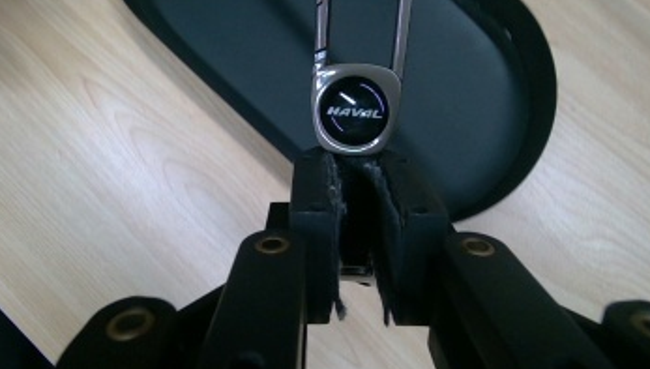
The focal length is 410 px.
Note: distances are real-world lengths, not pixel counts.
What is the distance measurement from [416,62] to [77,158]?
225 mm

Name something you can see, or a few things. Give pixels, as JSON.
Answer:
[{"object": "keychain", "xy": [356, 66]}]

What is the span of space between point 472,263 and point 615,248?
23.6cm

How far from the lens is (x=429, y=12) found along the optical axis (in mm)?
254

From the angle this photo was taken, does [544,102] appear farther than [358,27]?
No

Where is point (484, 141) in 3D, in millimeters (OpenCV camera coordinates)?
(99, -27, 254)

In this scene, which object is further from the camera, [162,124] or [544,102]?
[162,124]

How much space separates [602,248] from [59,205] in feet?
1.113

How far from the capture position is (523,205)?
251 mm

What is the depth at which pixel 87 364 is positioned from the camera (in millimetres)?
51

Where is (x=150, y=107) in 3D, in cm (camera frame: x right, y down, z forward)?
(-11.2, -4.9, 25.7)

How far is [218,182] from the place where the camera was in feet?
0.840

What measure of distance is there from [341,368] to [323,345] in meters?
0.017

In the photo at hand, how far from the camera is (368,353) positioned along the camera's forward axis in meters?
0.251

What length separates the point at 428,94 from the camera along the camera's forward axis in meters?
0.254

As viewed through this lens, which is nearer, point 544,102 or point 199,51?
point 544,102

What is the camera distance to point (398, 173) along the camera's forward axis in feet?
0.293

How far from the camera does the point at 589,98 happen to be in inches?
9.91
